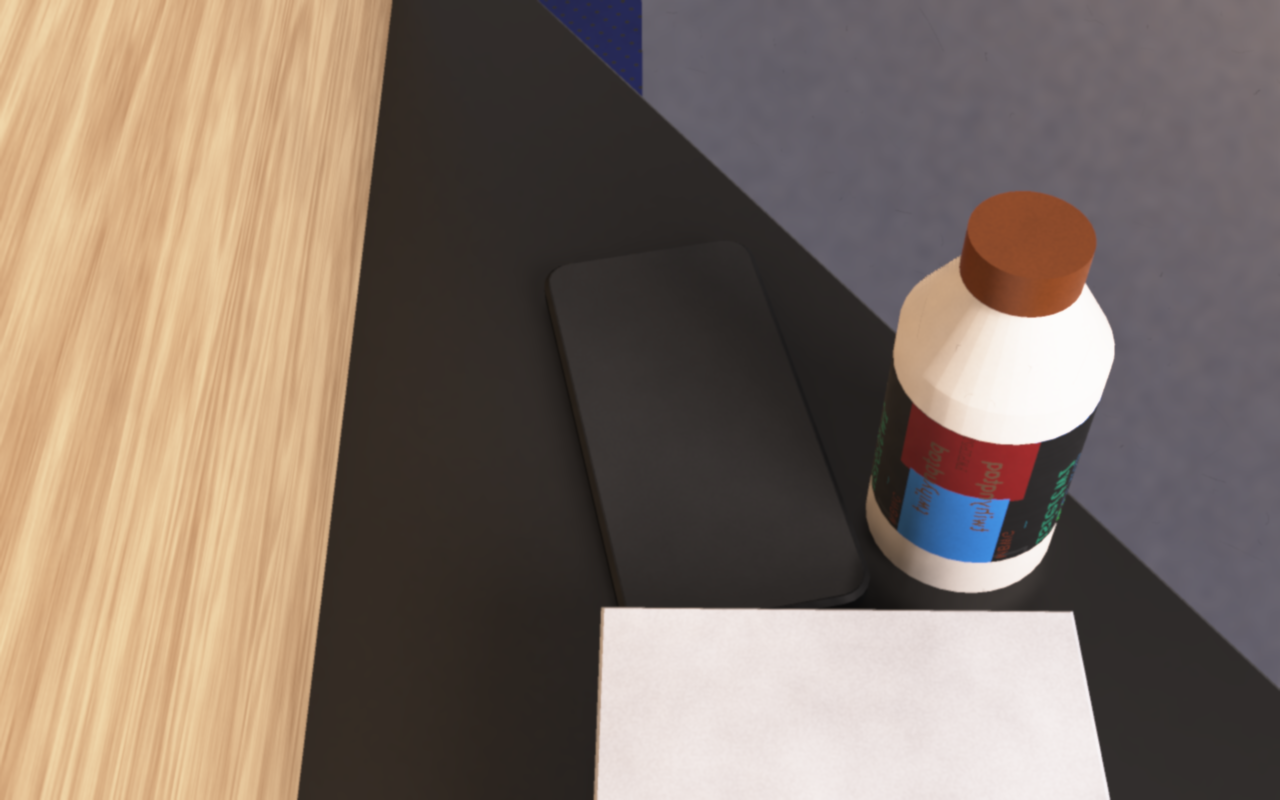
What's the distance from my viewpoint to the bottle @ <990, 398>? (in metres)
Answer: 0.363
What's the front-to-back distance from the spot at pixel <340, 307> to the spot at pixel <1239, 616>, relative to the camera? (in metres)
Answer: 0.383
Between the spot at pixel <12, 93> and the spot at pixel <297, 293>, what's closest to the camera?
Answer: spot at pixel <12, 93>
I'd like the distance from the camera to the spot at pixel <1031, 394>. (in metres)
Answer: 0.362
Next, the distance between the spot at pixel <12, 93> and the bottle @ <990, 398>. (in metres)
Answer: 0.233
Determine the distance from the spot at pixel <340, 307> to the spot at pixel <1239, 616>. (in metres)
Answer: 0.598
Estimate the real-world distance between the spot at pixel <641, 430> and the spot at pixel <297, 293>. (in metres)
Answer: 0.111
